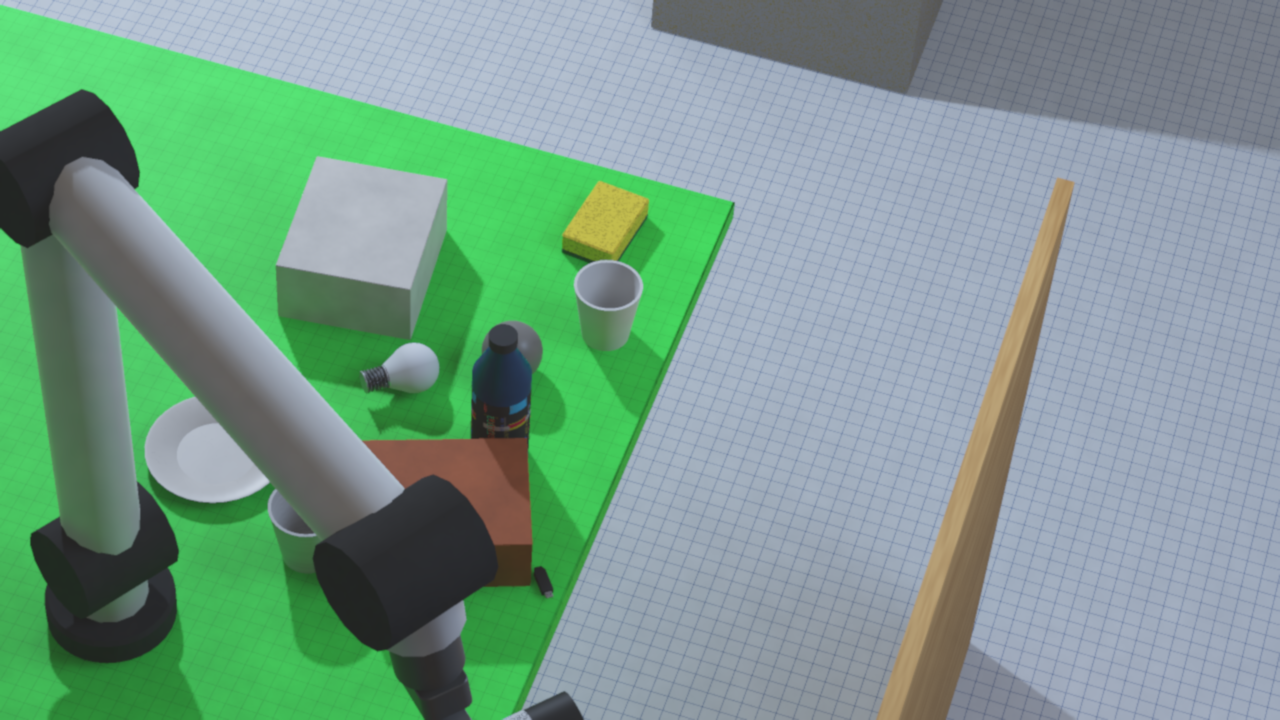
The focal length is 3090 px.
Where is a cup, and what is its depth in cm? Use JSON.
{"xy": [607, 303], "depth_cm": 341.2}
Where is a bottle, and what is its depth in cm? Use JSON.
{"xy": [501, 389], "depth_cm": 316.6}
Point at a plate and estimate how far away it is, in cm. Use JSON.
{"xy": [199, 456], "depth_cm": 325.8}
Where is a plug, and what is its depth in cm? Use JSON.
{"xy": [543, 582], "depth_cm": 316.8}
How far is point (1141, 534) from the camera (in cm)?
415.4
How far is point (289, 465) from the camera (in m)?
2.458
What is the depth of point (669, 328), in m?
3.421
